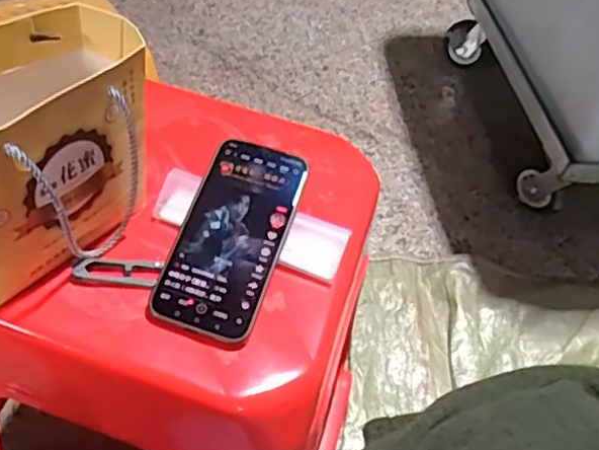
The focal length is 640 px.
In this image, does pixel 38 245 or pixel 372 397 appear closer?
pixel 38 245

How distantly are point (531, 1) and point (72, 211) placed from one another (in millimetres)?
1046

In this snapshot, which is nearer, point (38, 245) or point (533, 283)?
point (38, 245)

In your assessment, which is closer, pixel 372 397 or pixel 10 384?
pixel 10 384

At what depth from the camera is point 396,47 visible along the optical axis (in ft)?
5.025

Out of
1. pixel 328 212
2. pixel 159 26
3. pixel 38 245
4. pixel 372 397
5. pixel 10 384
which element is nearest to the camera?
pixel 38 245

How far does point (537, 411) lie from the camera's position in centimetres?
89.1

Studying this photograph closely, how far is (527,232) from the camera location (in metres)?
1.220

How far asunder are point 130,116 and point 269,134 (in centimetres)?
18.7

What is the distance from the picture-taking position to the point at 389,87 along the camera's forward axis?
1.437 metres

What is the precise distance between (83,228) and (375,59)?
116.4 centimetres

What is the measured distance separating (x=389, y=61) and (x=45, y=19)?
3.854 feet

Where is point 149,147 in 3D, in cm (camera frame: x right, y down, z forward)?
(-13.3, -6.9, 55.4)

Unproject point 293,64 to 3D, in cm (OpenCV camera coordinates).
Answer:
(-1.5, -35.8, 143.9)

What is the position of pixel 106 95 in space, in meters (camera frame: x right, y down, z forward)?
(-0.120, -0.080, 0.388)

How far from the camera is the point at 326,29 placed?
154.1cm

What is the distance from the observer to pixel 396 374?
3.238 ft

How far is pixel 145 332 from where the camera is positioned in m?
0.435

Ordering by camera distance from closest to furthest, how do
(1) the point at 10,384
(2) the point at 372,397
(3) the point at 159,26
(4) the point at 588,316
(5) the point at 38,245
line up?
1. (5) the point at 38,245
2. (1) the point at 10,384
3. (2) the point at 372,397
4. (4) the point at 588,316
5. (3) the point at 159,26

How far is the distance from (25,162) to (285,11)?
1.292 metres

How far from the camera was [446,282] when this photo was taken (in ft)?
3.574

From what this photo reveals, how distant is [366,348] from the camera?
3.291 ft

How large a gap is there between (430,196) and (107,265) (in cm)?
89.0
